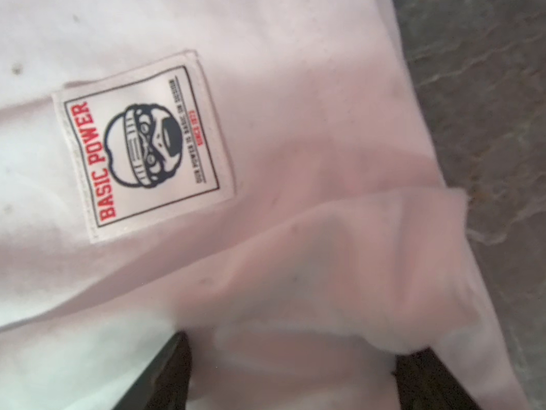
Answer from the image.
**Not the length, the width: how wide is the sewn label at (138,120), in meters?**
It's about 0.039 m across.

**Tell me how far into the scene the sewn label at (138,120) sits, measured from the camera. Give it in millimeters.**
The depth is 94 mm.

